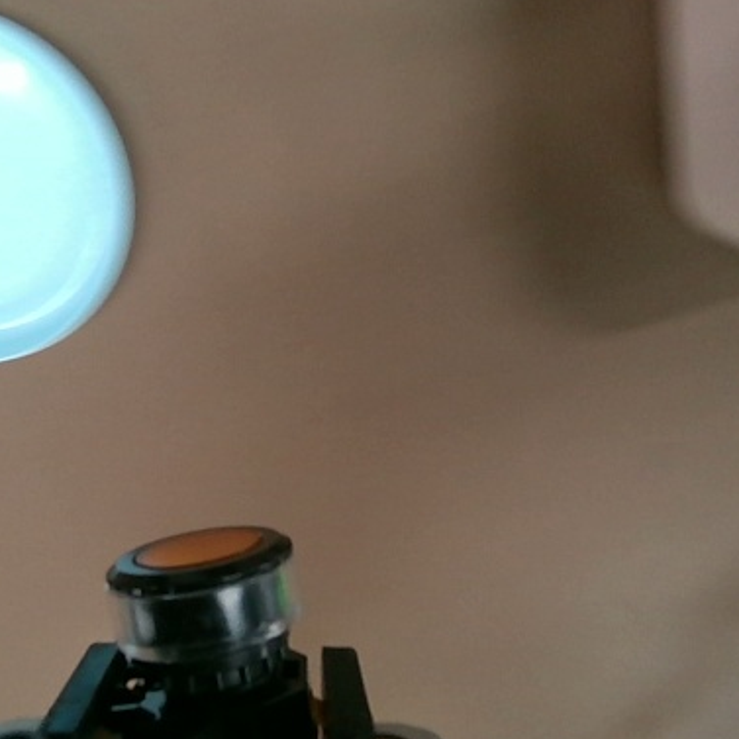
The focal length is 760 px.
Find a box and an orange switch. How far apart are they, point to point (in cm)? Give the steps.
Box: pixel (732, 124), depth ~ 36.0 cm
Orange switch: pixel (208, 614), depth ~ 12.8 cm
Gap in the image plane ~ 29.1 cm
Depth gap = 36.0 - 12.8 = 23.2 cm
Distance = sqrt(gap in the image plane**2 + depth gap**2) = sqrt(29.1**2 + 23.2**2) = 37.2 cm
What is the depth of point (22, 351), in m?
0.443
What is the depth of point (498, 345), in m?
0.491
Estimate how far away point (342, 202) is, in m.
0.441
